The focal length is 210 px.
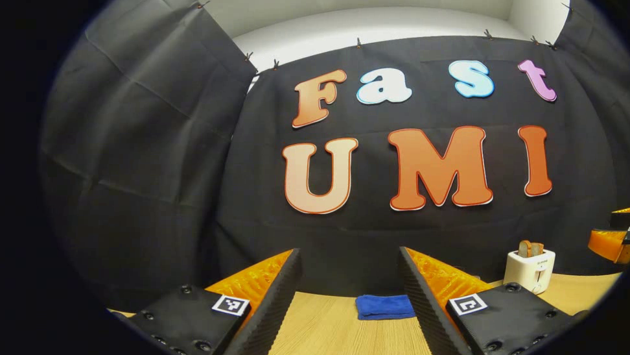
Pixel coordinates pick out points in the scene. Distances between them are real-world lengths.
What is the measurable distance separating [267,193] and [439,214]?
67.5 centimetres

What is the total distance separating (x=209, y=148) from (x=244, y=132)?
0.740 feet

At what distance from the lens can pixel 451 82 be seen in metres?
0.670

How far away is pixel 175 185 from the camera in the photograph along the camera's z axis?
0.632 m

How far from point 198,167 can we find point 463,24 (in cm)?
229.2

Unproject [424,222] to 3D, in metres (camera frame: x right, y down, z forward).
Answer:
(0.352, 0.178, 0.596)

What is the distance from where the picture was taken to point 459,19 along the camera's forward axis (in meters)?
1.016

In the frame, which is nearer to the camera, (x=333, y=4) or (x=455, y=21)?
(x=455, y=21)

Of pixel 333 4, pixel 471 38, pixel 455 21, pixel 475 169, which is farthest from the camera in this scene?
pixel 333 4

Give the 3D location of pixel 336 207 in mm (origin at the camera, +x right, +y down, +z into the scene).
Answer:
(76, 123, 737)

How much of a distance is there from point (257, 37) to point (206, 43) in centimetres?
122.1

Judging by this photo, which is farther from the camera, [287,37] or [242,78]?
[287,37]

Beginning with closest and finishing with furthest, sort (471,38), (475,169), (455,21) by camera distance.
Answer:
1. (475,169)
2. (471,38)
3. (455,21)

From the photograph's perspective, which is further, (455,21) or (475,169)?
(455,21)

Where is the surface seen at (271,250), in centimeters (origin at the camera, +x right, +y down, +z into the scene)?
(-18.5, 33.9, 79.8)

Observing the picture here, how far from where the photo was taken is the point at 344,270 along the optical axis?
2.222 ft

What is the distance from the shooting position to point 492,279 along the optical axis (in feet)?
1.346

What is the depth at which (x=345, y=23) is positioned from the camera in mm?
1411

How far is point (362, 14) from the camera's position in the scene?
4.492 feet

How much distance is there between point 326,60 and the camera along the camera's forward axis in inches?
38.89

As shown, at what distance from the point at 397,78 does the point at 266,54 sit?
129.9 centimetres

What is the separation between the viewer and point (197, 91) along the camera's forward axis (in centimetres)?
74.6

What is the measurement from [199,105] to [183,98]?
0.333 feet
